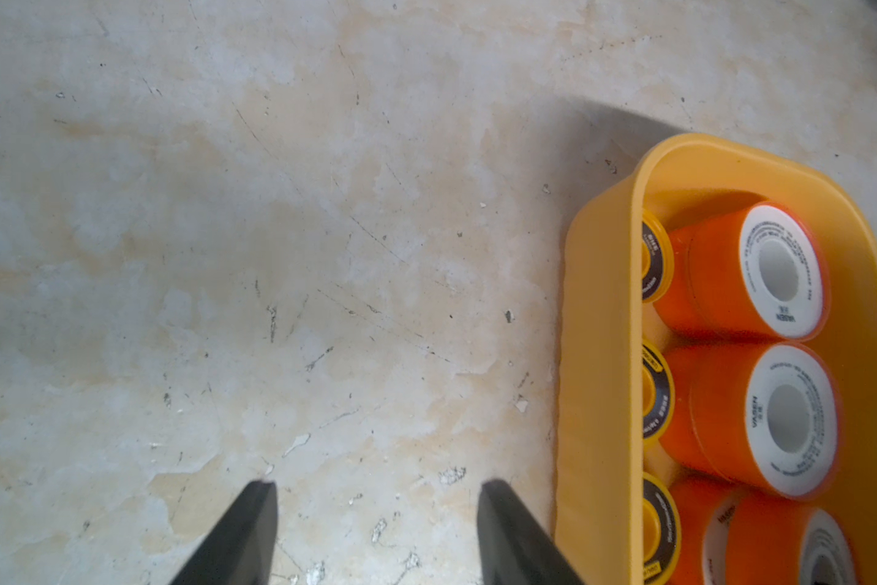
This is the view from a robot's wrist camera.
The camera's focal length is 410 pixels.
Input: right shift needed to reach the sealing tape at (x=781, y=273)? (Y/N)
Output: Y
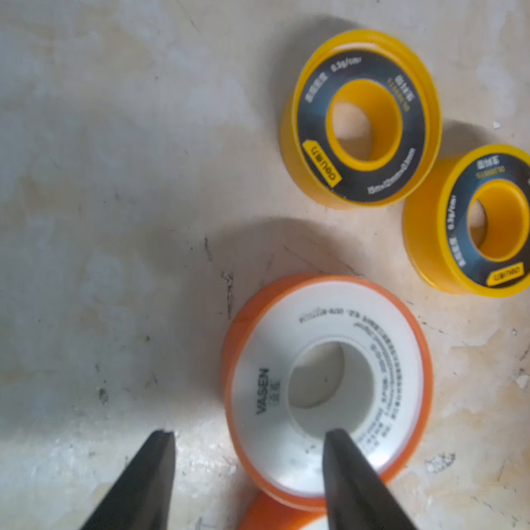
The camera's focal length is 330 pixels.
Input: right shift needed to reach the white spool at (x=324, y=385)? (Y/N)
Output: Y
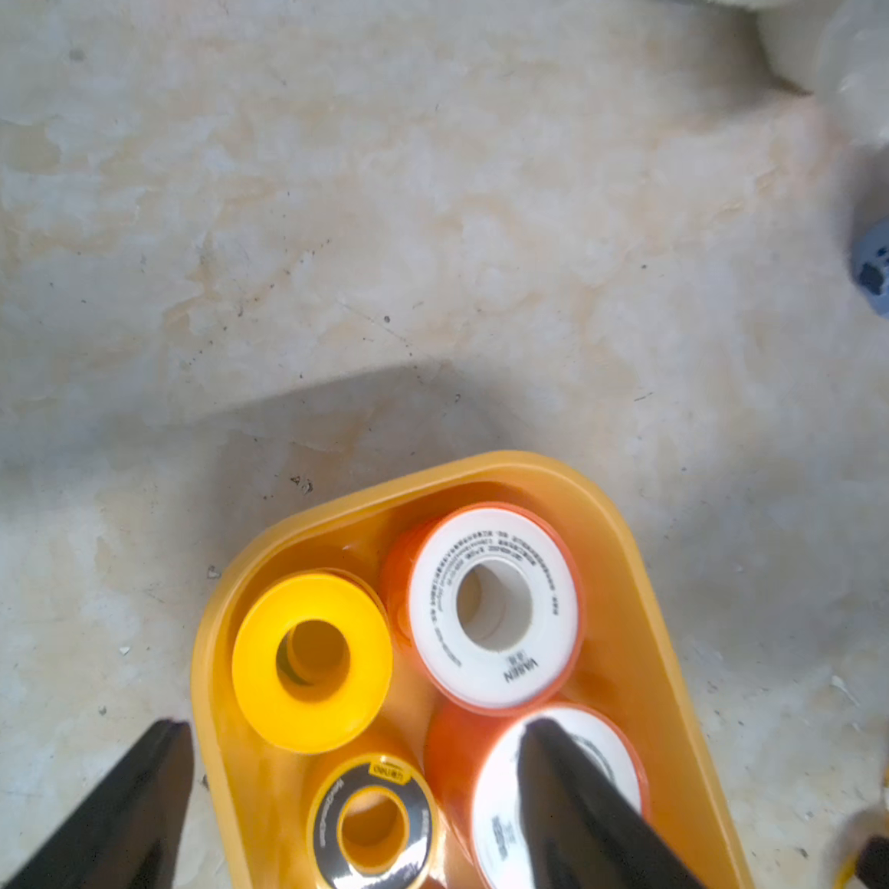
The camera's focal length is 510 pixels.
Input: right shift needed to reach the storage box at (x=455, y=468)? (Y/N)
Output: Y
